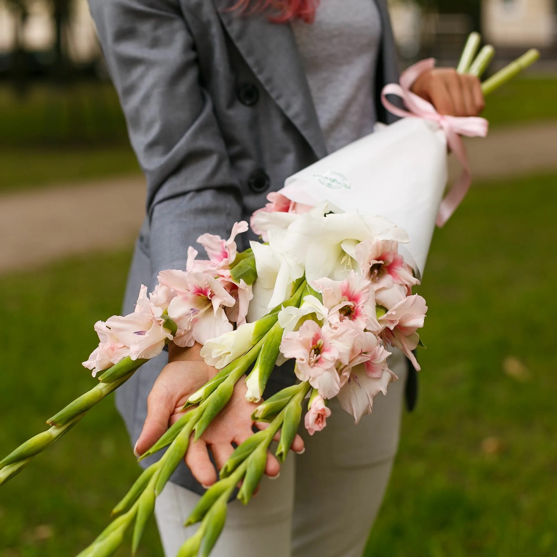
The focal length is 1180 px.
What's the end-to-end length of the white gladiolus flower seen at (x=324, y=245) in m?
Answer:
0.16
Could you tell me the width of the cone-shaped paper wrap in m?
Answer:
0.20
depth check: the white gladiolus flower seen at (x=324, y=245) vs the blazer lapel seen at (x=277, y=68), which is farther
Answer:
blazer lapel
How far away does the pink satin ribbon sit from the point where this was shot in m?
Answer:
1.67
